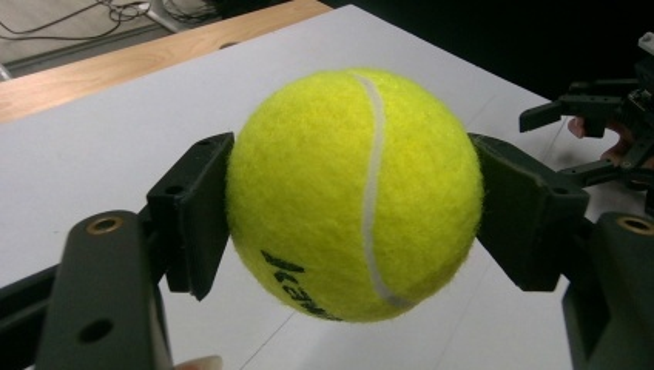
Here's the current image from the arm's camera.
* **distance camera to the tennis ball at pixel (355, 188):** 0.058 metres
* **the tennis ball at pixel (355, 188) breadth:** 0.055 metres
